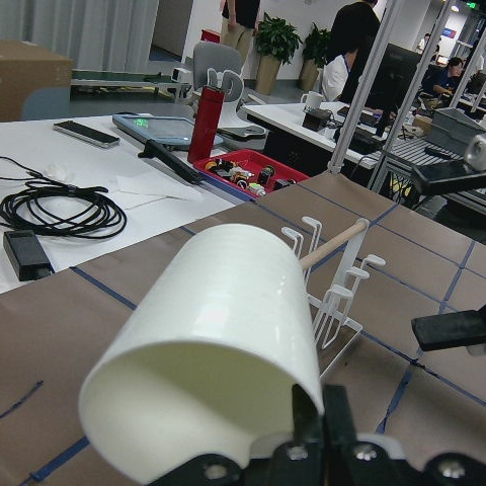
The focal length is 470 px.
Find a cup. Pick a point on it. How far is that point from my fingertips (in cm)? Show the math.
Where the fingertips would meet: at (325, 413), depth ≈ 16.0 cm
Cup: at (192, 380), depth ≈ 15.9 cm
Forward = object depth - fingertip depth = 15.9 - 16.0 = -0.1 cm
Right of the fingertips ≈ -4.5 cm
Down from the fingertips ≈ -1.2 cm
Total distance = √(forward² + right² + down²) = √((-0.1)² + (-4.5)² + (-1.2)²) = 4.7 cm
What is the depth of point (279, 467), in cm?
10.8
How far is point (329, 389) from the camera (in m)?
0.154
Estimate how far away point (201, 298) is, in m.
0.131
